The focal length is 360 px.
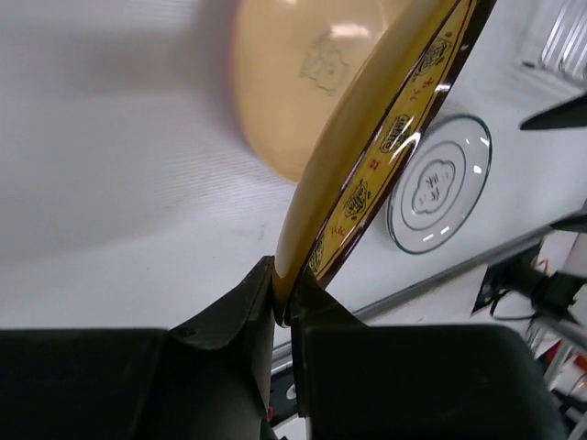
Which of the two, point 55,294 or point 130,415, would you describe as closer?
point 130,415

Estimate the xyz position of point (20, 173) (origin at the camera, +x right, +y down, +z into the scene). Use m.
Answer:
(-0.172, -0.032, 0.221)

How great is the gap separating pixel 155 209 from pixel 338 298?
0.867 ft

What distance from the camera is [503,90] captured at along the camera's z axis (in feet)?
1.483

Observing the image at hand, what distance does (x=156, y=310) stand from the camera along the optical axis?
12.52 inches

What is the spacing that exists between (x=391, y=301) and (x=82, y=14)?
18.90 inches

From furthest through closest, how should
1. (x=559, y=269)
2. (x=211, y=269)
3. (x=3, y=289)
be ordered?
(x=559, y=269) > (x=211, y=269) > (x=3, y=289)

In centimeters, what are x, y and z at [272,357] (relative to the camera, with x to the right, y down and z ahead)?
(-0.7, 4.1, 11.1)

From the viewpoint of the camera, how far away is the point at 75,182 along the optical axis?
24.0 cm

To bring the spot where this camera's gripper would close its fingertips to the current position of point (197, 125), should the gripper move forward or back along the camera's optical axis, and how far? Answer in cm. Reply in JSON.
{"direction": "forward", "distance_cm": 11.7}

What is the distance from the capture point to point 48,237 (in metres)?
0.245

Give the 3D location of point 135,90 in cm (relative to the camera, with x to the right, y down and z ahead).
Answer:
(-10.6, -8.9, 23.4)

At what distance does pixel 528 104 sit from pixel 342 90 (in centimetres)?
35.1

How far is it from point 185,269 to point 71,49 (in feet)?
0.597

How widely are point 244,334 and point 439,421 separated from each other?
48mm

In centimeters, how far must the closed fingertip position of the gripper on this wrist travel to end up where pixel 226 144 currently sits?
16.6

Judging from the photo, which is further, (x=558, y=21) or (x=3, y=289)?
(x=558, y=21)

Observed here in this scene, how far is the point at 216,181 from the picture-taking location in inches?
11.62

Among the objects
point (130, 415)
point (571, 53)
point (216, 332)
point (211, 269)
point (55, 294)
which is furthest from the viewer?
point (571, 53)

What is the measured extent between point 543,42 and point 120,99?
50.8cm

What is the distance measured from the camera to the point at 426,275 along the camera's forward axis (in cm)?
55.5

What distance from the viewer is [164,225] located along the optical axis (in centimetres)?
28.7

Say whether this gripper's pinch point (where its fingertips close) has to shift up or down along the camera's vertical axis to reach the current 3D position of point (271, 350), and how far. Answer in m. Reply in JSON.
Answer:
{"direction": "down", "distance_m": 0.022}

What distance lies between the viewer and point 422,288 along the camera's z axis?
565 mm

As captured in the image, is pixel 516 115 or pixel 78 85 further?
pixel 516 115

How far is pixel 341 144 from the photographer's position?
9.0cm

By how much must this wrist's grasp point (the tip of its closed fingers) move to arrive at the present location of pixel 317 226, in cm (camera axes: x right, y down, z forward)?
(1.2, -1.6, -5.1)
